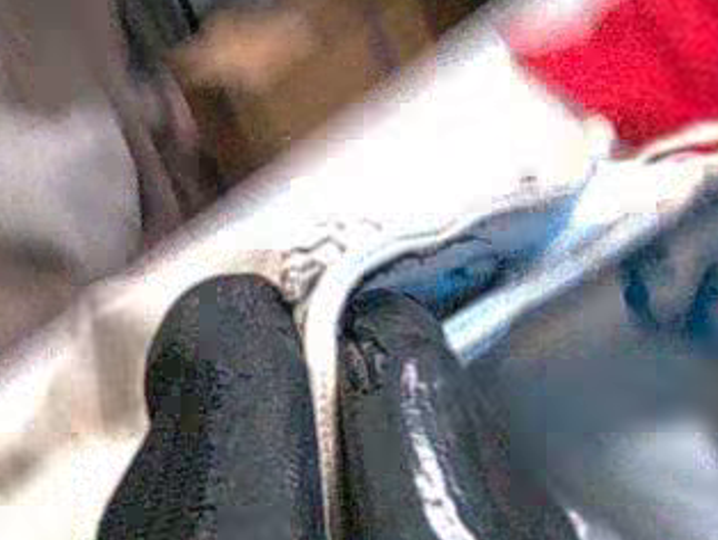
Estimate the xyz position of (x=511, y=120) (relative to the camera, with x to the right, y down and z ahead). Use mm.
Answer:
(109, -110, 705)

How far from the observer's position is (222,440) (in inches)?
2.62

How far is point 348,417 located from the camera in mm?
74

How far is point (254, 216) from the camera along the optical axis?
28.71 inches

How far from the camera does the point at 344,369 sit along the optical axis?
0.08m

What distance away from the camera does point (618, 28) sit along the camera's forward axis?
0.72 meters

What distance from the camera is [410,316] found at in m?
0.08

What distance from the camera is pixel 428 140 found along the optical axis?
0.73 m

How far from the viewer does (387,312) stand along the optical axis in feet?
0.28

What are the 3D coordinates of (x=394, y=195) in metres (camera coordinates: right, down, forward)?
(0.024, -0.053, 0.678)

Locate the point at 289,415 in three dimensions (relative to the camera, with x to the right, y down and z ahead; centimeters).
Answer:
(-0.5, 1.1, 6.9)

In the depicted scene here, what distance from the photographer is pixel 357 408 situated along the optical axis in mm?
73
